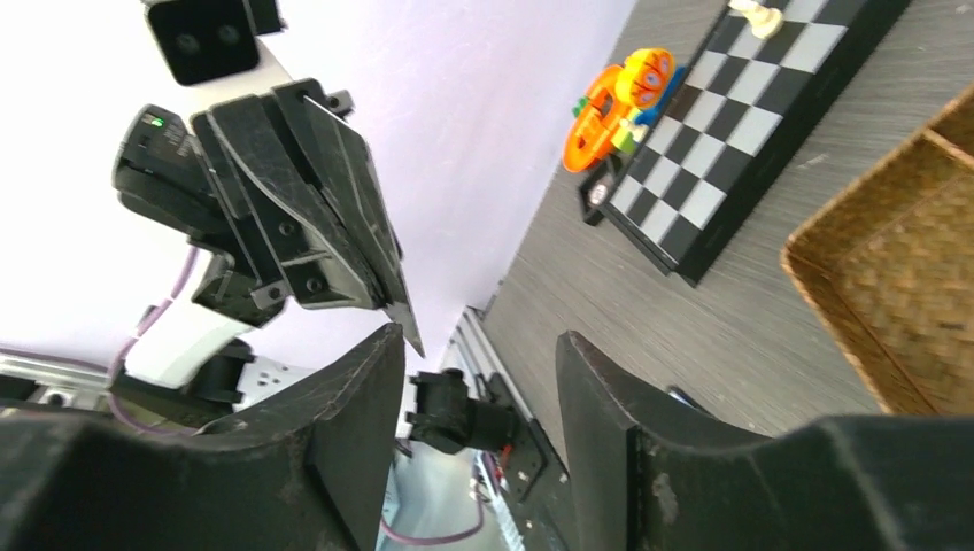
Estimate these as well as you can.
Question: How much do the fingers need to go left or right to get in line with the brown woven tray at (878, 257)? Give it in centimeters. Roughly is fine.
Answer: right by 26 centimeters

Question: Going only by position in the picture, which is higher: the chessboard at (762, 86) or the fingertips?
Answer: the chessboard at (762, 86)

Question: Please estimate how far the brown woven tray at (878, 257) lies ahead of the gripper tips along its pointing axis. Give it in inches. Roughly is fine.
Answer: 5 inches

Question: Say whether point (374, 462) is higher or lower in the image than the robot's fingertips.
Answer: lower

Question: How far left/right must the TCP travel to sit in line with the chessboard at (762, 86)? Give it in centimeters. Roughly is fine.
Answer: right by 23 centimeters

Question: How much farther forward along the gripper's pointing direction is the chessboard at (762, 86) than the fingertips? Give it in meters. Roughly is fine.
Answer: 0.31 meters

